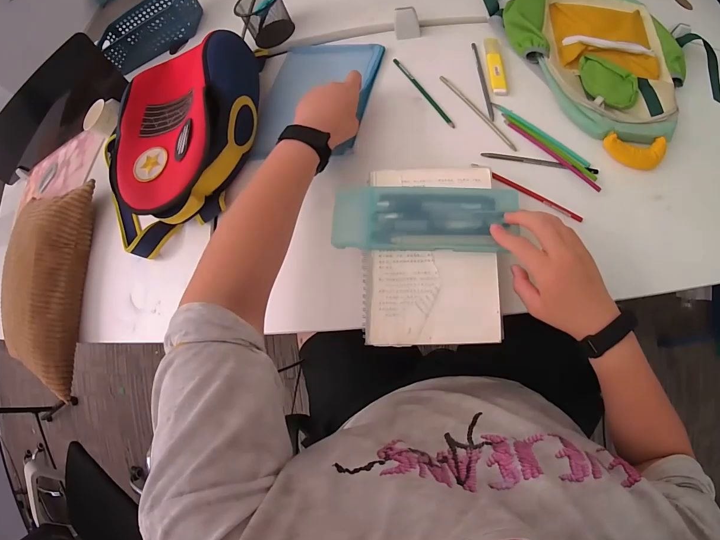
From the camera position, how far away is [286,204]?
0.372 m

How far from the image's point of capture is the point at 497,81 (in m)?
0.471

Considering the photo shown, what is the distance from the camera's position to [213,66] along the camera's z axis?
44.9cm

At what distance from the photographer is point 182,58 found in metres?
0.544

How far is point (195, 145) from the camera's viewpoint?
1.452 ft

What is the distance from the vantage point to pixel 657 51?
14.89 inches

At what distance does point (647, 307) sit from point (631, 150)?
95.8 cm

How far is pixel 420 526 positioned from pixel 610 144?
1.691 feet

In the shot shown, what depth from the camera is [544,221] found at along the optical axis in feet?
1.093

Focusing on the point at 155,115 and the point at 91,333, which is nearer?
the point at 155,115

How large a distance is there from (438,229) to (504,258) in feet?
0.277

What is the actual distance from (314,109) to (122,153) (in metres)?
0.339

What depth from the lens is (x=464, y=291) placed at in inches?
15.37

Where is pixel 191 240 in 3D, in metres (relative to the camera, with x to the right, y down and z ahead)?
(-0.281, -0.048, 0.556)

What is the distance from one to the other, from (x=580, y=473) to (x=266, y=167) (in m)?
0.428

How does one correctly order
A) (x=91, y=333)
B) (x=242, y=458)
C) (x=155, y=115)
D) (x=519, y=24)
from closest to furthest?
1. (x=242, y=458)
2. (x=519, y=24)
3. (x=155, y=115)
4. (x=91, y=333)

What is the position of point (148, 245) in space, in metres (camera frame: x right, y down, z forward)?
(-0.362, -0.042, 0.544)

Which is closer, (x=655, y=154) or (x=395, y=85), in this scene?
(x=655, y=154)

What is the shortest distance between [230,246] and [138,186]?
28.5 centimetres

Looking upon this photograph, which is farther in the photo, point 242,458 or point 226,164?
point 226,164

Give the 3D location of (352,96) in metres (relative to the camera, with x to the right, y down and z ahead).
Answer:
(-0.015, -0.229, 0.445)

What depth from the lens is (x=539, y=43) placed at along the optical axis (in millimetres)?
426

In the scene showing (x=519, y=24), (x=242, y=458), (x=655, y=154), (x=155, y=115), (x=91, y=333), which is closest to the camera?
(x=242, y=458)
